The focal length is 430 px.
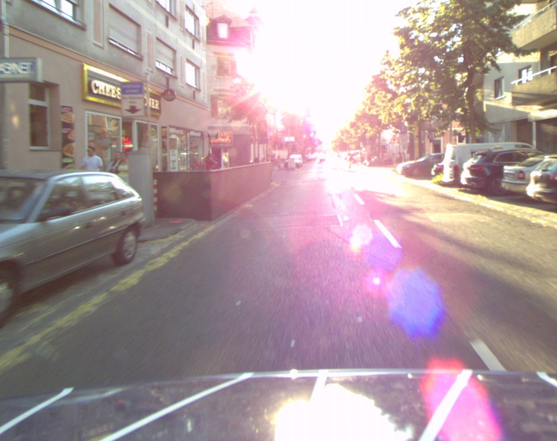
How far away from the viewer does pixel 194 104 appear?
23253 millimetres

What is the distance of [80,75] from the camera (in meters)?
12.5

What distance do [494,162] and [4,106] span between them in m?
14.3

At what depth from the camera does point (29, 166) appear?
35.3 ft

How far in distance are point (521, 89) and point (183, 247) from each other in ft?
67.8

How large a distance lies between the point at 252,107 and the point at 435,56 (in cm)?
969

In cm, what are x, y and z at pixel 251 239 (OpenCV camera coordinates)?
(-48, 34, 890)

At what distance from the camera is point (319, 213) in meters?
12.0

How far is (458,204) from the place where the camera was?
1358 cm

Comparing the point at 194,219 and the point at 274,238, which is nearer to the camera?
the point at 274,238

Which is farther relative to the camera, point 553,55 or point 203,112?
point 203,112

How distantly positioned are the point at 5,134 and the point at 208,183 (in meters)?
4.48

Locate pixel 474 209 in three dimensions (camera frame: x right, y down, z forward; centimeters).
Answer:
(587, -30, 1215)

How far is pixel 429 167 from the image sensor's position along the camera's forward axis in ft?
87.8

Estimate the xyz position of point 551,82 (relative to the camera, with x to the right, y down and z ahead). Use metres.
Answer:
(12.78, -6.36, 17.86)

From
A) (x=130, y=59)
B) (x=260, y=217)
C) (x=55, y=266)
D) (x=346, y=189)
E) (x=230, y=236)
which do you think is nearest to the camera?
(x=55, y=266)

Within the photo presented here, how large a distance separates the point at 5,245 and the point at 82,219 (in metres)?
1.23

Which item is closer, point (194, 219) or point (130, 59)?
point (194, 219)

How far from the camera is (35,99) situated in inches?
516

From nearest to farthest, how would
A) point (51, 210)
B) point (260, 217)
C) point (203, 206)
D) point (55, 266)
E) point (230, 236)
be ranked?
1. point (55, 266)
2. point (51, 210)
3. point (230, 236)
4. point (203, 206)
5. point (260, 217)

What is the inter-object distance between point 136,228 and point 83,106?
7.77 m

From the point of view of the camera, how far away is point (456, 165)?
55.1 feet

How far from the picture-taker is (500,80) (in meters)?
26.8
